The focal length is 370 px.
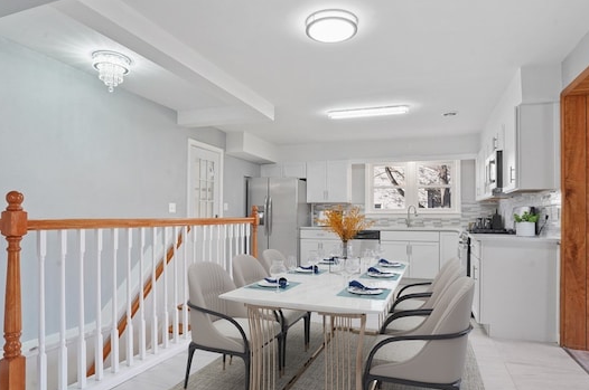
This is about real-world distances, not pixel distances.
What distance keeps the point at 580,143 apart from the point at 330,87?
7.78 ft

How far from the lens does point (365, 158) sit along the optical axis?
266 inches

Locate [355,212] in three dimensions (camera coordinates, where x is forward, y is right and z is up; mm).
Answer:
(3455, 577, -173)

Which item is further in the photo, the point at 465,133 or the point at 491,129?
the point at 465,133

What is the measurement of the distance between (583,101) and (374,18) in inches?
83.0

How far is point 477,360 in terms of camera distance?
114 inches

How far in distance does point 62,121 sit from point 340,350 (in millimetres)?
3285

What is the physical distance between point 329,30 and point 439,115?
9.63ft

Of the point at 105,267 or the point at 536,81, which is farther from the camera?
the point at 105,267

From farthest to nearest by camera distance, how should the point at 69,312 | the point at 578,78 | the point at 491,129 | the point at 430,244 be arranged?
the point at 430,244
the point at 491,129
the point at 69,312
the point at 578,78

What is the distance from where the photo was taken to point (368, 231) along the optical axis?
252 inches

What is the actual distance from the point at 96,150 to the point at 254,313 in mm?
2826

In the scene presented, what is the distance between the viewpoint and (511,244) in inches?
136

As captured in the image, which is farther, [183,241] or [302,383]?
[183,241]

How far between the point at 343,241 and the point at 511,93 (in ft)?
7.75

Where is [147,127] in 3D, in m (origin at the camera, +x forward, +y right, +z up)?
(4.53, -1.79, 0.81)

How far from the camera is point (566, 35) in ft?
9.35

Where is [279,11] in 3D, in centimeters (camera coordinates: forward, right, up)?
(256, -10, 125)

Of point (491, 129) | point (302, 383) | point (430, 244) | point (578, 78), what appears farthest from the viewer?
point (430, 244)

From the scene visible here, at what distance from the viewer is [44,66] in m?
3.38

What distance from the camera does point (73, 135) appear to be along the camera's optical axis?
3.63 m

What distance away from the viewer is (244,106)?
13.6ft

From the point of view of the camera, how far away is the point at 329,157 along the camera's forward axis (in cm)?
693
